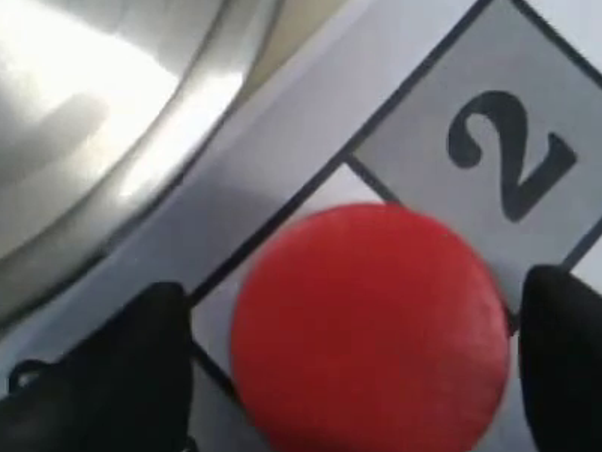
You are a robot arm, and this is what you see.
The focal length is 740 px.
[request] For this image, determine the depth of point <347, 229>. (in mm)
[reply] 90
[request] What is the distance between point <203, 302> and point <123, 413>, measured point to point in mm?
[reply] 56
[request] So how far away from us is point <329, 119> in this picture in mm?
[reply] 145
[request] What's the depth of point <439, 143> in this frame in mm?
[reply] 144
